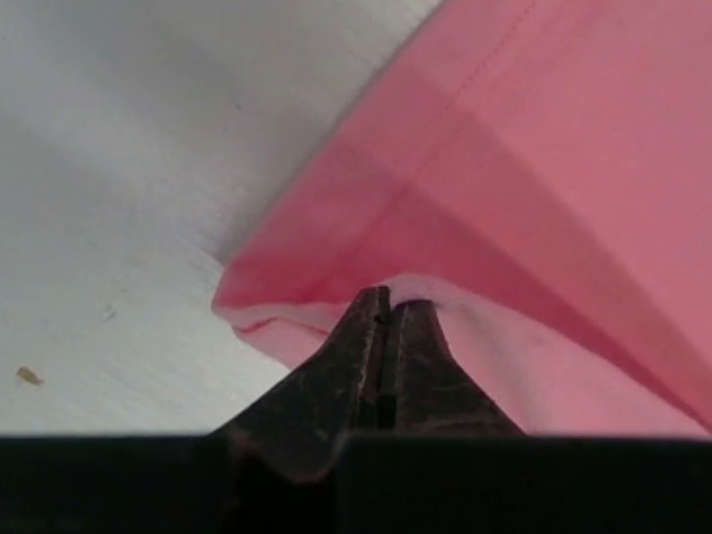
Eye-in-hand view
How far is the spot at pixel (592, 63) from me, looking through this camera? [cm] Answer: 18.8 centimeters
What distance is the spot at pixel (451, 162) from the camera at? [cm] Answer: 19.8 centimeters
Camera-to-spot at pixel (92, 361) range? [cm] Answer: 21.7 centimeters
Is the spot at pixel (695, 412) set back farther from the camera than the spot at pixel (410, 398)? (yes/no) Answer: Yes
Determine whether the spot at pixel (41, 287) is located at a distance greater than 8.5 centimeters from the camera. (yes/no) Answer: Yes
